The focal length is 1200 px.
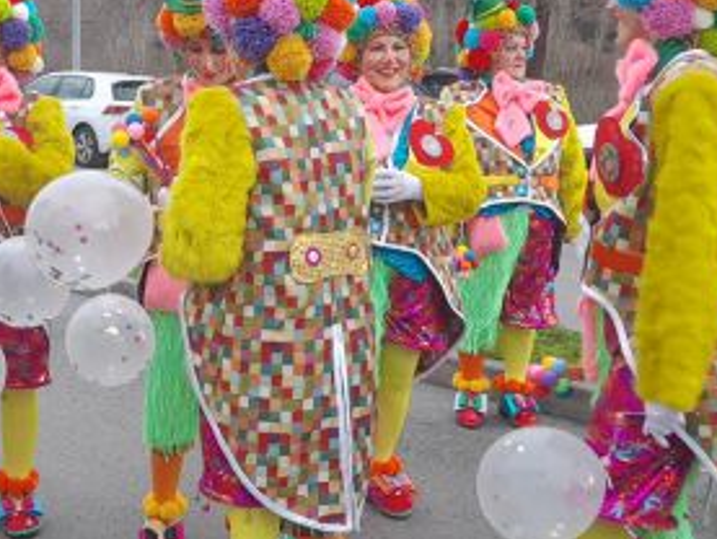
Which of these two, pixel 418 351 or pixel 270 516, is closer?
pixel 270 516

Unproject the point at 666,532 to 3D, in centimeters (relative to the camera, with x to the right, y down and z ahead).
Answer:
(73, 62, 293)

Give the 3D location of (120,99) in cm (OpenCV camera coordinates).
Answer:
(-408, -291, 2029)

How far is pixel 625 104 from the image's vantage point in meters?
2.87

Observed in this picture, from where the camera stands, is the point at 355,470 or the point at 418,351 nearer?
the point at 355,470

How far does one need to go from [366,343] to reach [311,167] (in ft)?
1.61

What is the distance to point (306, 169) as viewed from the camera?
117 inches

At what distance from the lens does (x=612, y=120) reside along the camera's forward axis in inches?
112

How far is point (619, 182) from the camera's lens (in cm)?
278

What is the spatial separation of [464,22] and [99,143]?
14.7 metres

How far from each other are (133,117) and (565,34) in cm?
2132

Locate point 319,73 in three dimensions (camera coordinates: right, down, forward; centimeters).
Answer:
(-10, -51, 312)

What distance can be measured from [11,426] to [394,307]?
1481 mm

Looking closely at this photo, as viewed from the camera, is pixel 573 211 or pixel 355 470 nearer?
pixel 355 470

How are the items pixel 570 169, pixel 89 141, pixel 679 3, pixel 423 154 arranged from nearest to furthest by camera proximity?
1. pixel 679 3
2. pixel 423 154
3. pixel 570 169
4. pixel 89 141

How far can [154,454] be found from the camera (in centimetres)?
411

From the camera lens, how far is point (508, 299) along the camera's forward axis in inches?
231

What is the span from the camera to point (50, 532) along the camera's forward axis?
14.5 ft

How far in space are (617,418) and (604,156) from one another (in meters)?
0.60

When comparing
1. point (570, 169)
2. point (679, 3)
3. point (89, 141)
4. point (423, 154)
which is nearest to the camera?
point (679, 3)

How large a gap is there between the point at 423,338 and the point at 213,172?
6.13 feet

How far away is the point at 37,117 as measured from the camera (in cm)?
405

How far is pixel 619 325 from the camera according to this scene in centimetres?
281
